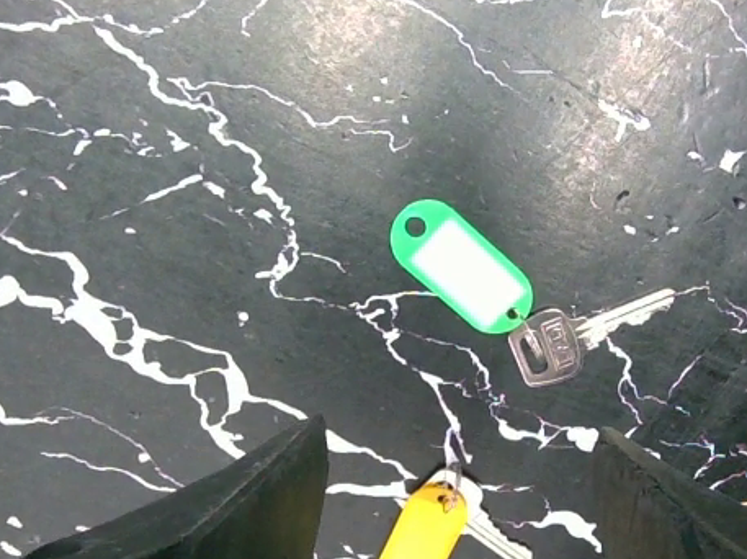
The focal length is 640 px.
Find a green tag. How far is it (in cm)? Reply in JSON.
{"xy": [443, 252], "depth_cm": 18.8}
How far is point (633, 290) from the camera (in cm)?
19.7
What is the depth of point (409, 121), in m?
0.176
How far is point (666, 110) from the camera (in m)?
0.178
